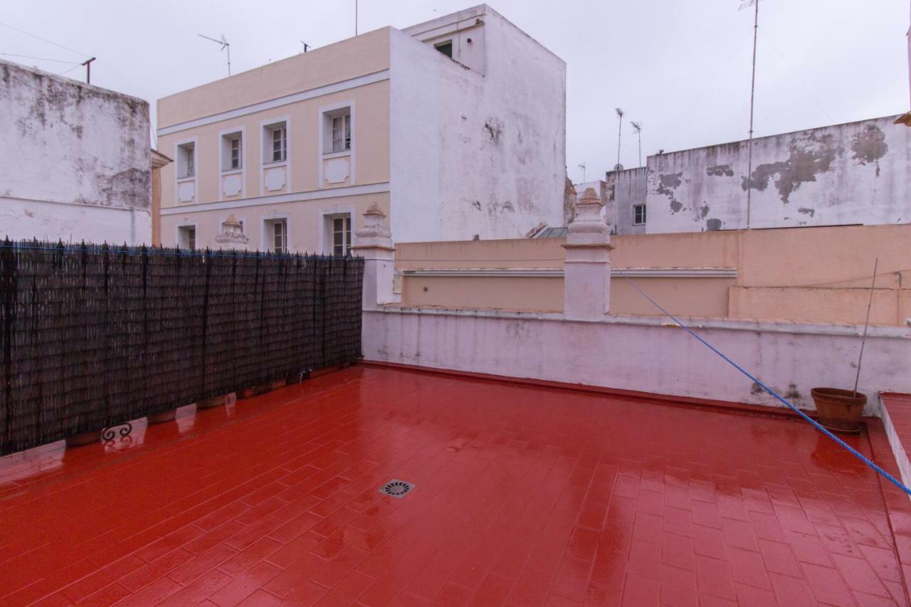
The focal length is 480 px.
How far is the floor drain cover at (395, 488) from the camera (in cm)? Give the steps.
Edge pixels: (382, 485), (409, 492)
True size ≈ 21.0 cm
Apparent size = √((409 - 382)² + (492 - 485)²) = 28 px
Depth = focal length · true size / apparent size = 480 · 21.0 / 28 = 360.0 cm
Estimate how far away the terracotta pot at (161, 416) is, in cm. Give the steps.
Edge pixels: (147, 420), (176, 414)
True size ≈ 31.2 cm
Apparent size = √((176 - 147)² + (420 - 414)²) = 30 px
Depth = focal length · true size / apparent size = 480 · 31.2 / 30 = 499.2 cm
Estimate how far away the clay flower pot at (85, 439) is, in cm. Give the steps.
Edge pixels: (65, 443), (101, 435)
True size ≈ 32.9 cm
Apparent size = √((101 - 65)² + (443 - 435)²) = 37 px
Depth = focal length · true size / apparent size = 480 · 32.9 / 37 = 426.8 cm
